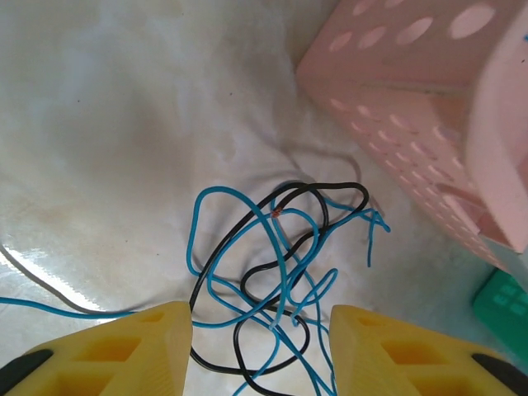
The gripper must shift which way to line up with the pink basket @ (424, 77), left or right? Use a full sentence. To reach the pink basket @ (424, 77), the hand has to go right.
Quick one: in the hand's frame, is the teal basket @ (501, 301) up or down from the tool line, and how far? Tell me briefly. Move the gripper 11.9 cm down.
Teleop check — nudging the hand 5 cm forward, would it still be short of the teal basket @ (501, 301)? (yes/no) Yes.
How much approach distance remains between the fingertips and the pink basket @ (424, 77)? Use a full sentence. Projected onto the approach axis, the distance from the fingertips to the pink basket @ (424, 77) comes to 0.8 cm.
